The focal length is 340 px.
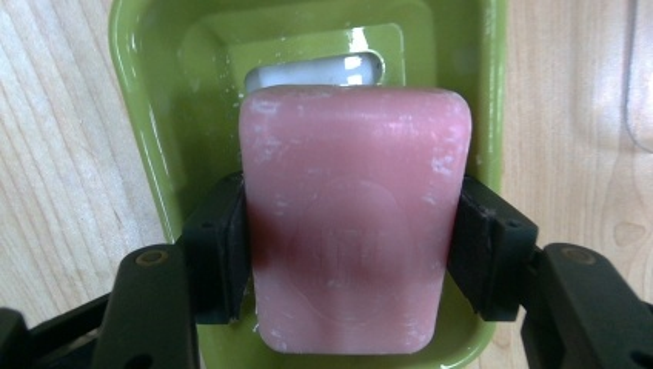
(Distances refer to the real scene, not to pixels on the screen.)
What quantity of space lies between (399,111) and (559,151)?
10.0cm

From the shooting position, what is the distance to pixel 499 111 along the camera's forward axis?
3.33 inches

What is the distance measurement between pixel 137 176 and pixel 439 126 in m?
0.101

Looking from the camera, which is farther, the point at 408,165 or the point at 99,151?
the point at 99,151

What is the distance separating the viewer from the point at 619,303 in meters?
0.055

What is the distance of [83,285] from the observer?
124mm

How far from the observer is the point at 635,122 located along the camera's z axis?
0.126 meters

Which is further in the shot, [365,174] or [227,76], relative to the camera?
[227,76]

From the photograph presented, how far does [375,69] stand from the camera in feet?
0.340

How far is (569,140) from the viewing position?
0.416 feet

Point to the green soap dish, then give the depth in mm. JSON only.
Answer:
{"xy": [147, 99], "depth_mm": 77}

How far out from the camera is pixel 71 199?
11.6 centimetres

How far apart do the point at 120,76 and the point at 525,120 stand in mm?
130

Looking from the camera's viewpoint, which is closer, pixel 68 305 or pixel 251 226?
pixel 251 226

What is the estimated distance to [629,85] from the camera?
122mm

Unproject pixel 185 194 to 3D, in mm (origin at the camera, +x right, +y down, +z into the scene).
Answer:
(-37, 2, 88)

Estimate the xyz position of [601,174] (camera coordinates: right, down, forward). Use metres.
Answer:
(0.110, -0.004, 0.132)

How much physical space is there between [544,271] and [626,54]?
104 millimetres

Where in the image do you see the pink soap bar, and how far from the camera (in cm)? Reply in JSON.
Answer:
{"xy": [354, 214], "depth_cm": 7.0}
